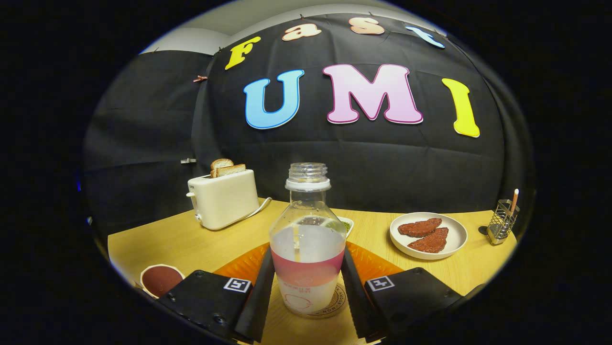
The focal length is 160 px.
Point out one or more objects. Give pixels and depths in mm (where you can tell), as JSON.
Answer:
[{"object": "cup", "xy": [161, 279]}, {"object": "orange mat", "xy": [372, 263], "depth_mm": 93}, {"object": "bottle", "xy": [307, 244], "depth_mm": 96}, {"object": "small wire holder", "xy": [501, 223]}, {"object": "white toaster", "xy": [224, 198], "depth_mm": 391}, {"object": "small dish", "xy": [345, 224]}]

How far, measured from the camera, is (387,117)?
43.3 centimetres

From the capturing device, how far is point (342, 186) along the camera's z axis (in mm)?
537

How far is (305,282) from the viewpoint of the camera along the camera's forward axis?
0.097 metres

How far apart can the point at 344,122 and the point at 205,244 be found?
592mm

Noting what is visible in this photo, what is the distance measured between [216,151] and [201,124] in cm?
28.4

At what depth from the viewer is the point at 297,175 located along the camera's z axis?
10.5 centimetres

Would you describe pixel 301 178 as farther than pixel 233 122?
No

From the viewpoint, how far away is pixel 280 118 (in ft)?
1.898

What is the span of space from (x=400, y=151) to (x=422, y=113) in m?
0.182

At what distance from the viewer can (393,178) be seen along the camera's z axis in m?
0.466

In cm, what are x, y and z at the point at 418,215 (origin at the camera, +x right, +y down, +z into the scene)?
(26.5, 10.5, 31.1)

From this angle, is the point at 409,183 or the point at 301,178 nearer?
the point at 301,178

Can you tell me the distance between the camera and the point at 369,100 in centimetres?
44.3

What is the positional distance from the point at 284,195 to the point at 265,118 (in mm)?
390

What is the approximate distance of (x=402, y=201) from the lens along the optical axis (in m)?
0.465

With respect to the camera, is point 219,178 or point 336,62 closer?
point 219,178

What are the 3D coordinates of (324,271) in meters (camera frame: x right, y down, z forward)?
(0.010, 0.080, 0.097)
